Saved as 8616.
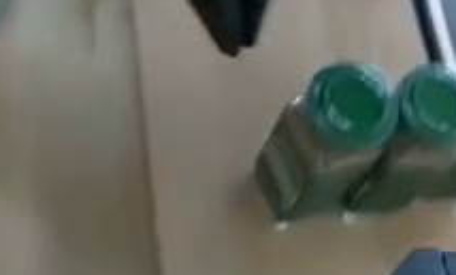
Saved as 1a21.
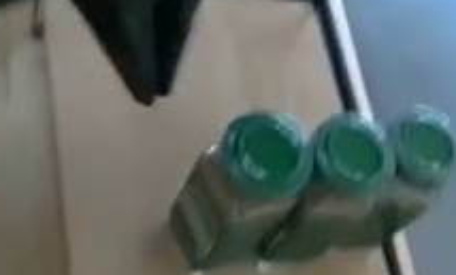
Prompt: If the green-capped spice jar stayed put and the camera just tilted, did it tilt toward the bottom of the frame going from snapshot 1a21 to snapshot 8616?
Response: yes

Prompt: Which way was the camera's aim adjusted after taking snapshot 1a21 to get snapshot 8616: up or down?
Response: down

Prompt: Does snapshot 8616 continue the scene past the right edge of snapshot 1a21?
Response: no

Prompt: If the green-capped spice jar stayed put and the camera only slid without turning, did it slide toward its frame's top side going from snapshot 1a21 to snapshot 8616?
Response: no

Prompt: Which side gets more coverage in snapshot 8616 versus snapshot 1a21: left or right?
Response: left

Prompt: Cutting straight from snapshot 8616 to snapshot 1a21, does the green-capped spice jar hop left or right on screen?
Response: left

